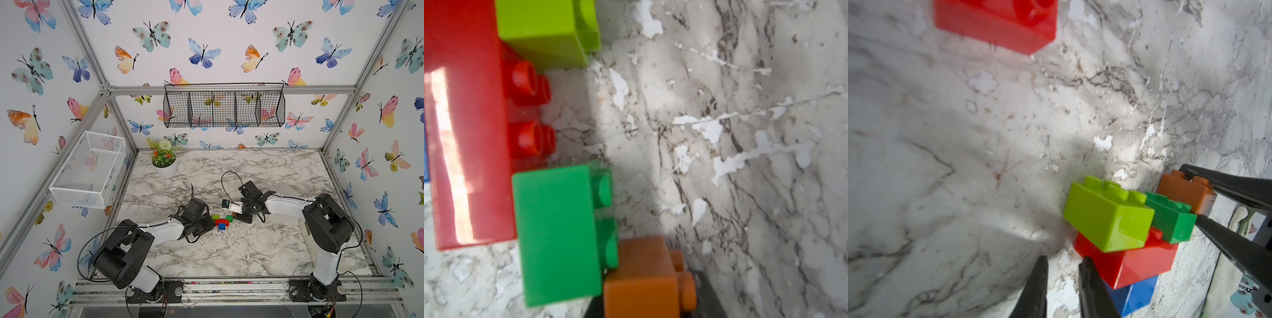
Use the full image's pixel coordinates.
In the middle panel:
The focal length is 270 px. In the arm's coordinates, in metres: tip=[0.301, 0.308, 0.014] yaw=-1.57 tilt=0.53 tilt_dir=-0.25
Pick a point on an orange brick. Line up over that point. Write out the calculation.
Orange brick: pixel (643, 308)
Spot straight below the gripper: (647, 289)
Offset right in the picture: about -0.005 m
Offset up in the picture: about 0.007 m (as if seen from straight overhead; perspective puts the point's pixel below the landing spot)
Picture right, in the arm's axes = (cos(yaw), sin(yaw)) = (cos(-1.57), sin(-1.57)) = (0.001, -1.000)
Picture up, in the arm's axes = (-sin(yaw), cos(yaw)) = (1.000, 0.001)
Move = offset right * picture right + offset up * picture up = -0.005 * (0.001, -1.000) + 0.007 * (1.000, 0.001) = (0.007, 0.005) m
Target = tip + move = (0.301, 0.308) + (0.007, 0.005) = (0.308, 0.313) m
Distance to move = sqrt(0.007^2 + 0.005^2) = 0.009 m
Lined up to begin with (within 0.02 m)? 0.009 < 0.02, so yes
